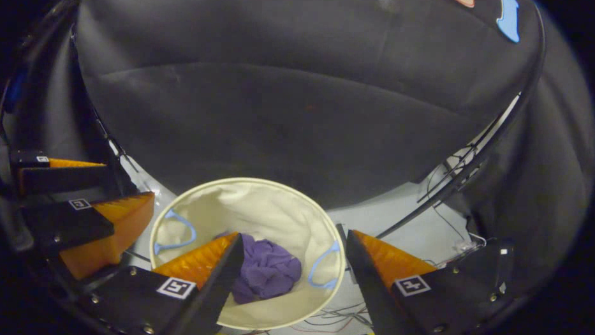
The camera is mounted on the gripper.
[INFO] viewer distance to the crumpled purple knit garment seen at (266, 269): 503 mm
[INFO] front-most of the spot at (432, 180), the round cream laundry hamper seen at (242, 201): The round cream laundry hamper seen at (242, 201)
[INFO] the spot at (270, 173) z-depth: 657 mm
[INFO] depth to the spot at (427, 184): 1187 mm
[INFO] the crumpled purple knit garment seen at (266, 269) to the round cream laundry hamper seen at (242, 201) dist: 243 mm
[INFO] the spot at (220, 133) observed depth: 508 mm
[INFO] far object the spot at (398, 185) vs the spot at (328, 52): The spot at (398, 185)
